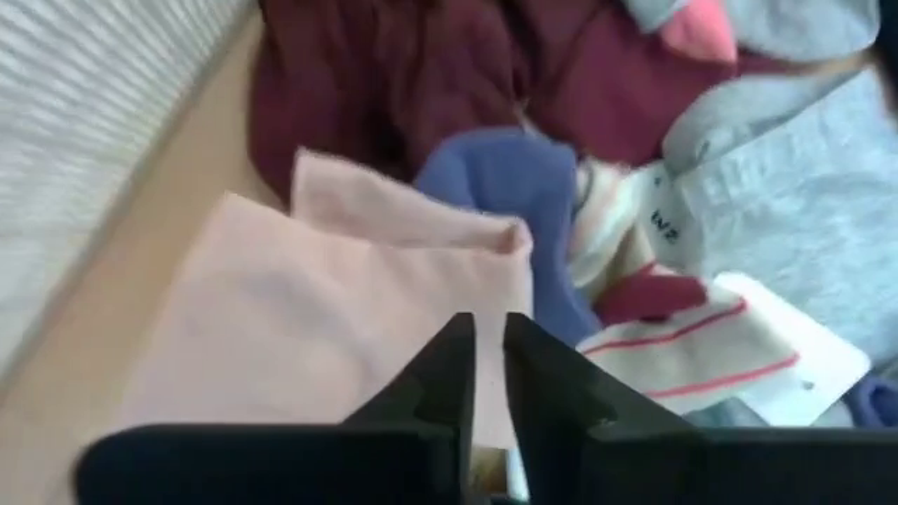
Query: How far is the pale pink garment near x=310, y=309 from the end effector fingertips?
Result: 7.9 cm.
